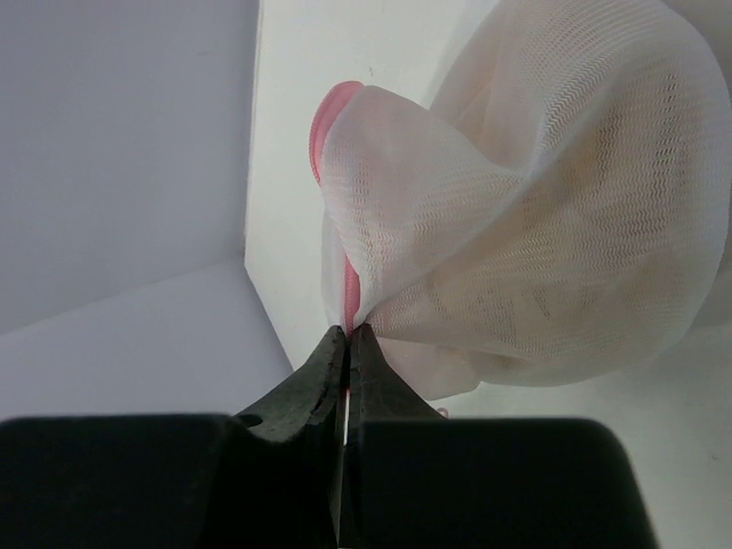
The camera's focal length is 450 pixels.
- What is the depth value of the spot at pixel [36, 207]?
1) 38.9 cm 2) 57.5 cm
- 2
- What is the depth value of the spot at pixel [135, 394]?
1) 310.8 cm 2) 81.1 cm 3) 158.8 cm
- 2
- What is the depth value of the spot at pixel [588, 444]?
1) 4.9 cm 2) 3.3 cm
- 2
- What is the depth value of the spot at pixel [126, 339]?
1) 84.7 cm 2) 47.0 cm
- 1
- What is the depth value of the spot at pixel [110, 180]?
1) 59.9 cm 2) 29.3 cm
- 1
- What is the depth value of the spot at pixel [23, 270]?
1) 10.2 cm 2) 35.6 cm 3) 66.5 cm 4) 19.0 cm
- 3
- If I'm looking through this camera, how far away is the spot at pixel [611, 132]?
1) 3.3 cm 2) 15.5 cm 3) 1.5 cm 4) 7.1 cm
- 2
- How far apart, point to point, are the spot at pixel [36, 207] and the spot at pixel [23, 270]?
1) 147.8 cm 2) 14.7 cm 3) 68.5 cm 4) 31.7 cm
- 2
